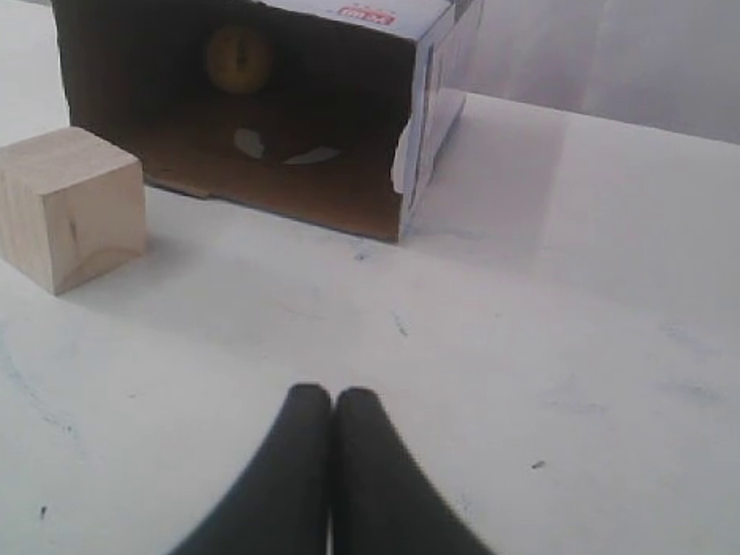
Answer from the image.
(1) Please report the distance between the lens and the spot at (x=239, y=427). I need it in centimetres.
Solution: 35.1 cm
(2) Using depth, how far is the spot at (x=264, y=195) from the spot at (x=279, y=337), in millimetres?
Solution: 144 mm
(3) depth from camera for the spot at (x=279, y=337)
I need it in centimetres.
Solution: 40.4 cm
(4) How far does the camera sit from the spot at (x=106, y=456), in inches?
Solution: 13.0 in
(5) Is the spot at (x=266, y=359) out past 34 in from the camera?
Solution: nope
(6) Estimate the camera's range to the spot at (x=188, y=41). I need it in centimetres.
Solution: 60.2 cm
